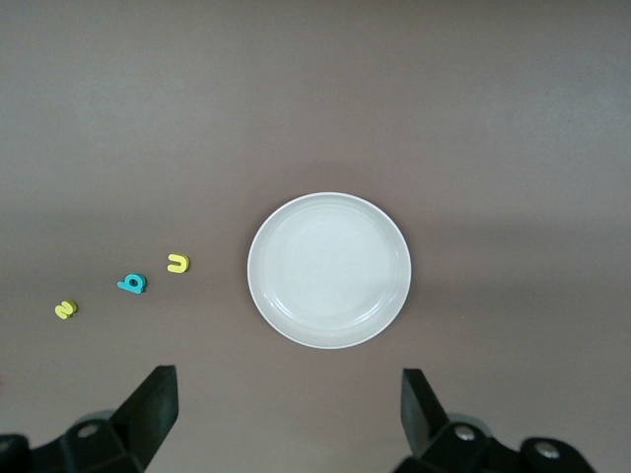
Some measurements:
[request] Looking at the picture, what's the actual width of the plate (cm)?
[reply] 19.7
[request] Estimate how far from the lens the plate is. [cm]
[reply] 48.2
